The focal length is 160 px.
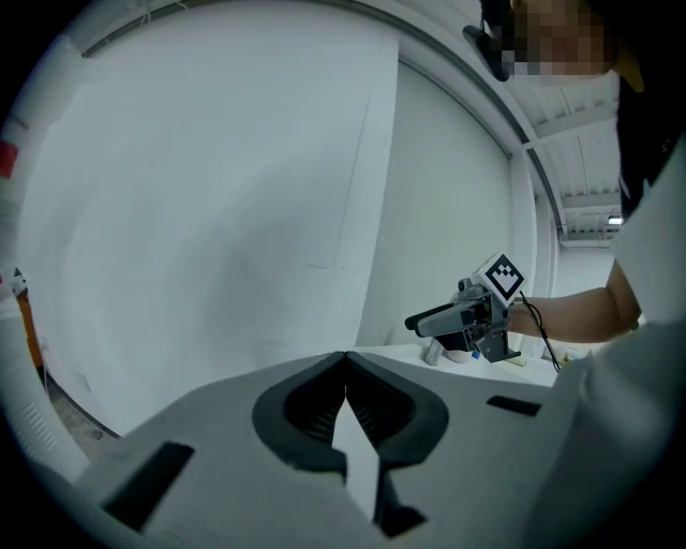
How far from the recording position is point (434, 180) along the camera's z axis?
0.655 m

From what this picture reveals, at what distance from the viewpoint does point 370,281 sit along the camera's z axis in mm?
565

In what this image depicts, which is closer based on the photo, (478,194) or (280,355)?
(280,355)

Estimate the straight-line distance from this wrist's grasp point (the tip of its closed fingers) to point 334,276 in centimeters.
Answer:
26.9

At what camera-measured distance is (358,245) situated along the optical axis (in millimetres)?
385

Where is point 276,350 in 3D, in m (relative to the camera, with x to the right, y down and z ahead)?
(-0.157, 0.177, 0.339)

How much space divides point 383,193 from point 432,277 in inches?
17.87

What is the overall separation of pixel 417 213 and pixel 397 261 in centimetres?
23.1

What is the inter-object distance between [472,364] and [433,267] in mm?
422

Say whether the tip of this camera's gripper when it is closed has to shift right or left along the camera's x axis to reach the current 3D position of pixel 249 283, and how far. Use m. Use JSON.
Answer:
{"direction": "left", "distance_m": 0.211}

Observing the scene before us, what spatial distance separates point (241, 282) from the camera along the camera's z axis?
0.313 metres

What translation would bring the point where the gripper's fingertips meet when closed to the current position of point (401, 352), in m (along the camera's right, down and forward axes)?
(0.171, 0.190, 0.347)

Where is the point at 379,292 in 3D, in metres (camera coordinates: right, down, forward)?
(0.132, 0.068, 0.581)

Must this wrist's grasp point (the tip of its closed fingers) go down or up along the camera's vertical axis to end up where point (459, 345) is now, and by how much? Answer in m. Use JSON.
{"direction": "down", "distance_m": 0.065}

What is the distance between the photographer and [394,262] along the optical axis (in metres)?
0.596

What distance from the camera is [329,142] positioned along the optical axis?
13.69 inches

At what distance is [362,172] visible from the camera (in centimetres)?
37.8

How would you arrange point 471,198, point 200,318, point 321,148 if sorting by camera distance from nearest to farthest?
point 200,318 → point 321,148 → point 471,198

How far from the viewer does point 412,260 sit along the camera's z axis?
62.2 cm

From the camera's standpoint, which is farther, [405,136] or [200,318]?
[405,136]

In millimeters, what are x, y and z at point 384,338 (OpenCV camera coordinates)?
(159, 254, 601)

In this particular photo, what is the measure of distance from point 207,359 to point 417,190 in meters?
0.921

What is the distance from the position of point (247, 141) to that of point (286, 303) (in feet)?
1.328

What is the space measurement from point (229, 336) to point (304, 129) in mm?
536

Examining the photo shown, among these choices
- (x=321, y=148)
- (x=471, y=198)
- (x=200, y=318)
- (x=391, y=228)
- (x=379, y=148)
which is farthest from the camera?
(x=471, y=198)

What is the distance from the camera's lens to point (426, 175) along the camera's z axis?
0.637 metres

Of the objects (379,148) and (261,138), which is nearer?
(261,138)
